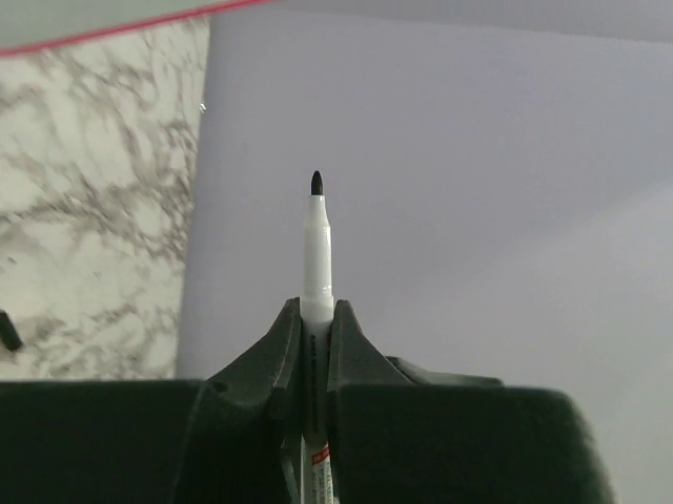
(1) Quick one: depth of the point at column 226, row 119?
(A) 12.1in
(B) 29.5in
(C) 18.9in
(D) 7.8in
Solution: B
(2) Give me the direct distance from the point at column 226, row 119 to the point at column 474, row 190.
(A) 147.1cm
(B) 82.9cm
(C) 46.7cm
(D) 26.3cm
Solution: C
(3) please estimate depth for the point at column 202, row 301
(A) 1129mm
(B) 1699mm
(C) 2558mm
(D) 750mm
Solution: D
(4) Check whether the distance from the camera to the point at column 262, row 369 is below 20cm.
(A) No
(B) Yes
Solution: B
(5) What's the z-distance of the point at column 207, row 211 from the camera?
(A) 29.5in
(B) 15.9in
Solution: A
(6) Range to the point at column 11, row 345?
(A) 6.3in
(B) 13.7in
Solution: B
